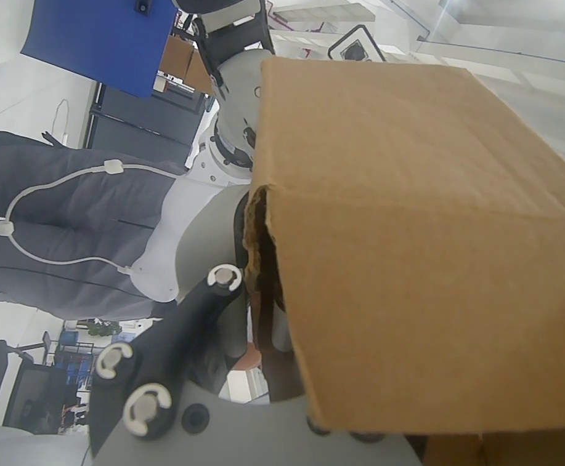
depth from camera for the carton @ x=434, y=273
[a] 0.07 m [b] 0.04 m
Answer: a
how far away is point x=328, y=108 from the camera in this shot
[a] 0.05 m [b] 0.02 m [c] 0.01 m [d] 0.10 m
Answer: d
please estimate depth for point x=26, y=208
[a] 1.17 m [b] 0.67 m
Answer: b
